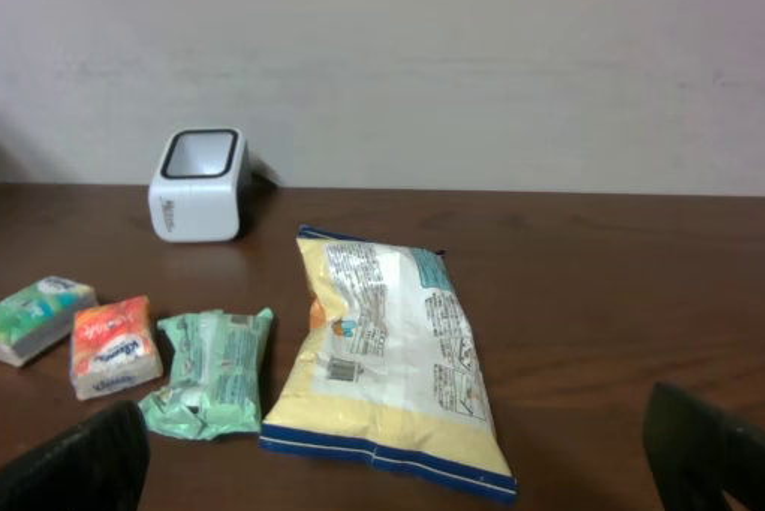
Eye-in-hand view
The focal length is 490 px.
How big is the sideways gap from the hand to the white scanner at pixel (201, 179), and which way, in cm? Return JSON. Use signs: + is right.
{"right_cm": -18.6}

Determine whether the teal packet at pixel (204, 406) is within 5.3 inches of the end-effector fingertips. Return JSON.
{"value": false}

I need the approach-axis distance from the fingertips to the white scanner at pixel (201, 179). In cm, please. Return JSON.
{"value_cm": 40.0}

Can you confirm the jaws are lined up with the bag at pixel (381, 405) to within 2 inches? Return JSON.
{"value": false}

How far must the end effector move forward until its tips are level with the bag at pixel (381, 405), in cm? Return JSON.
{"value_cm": 12.0}

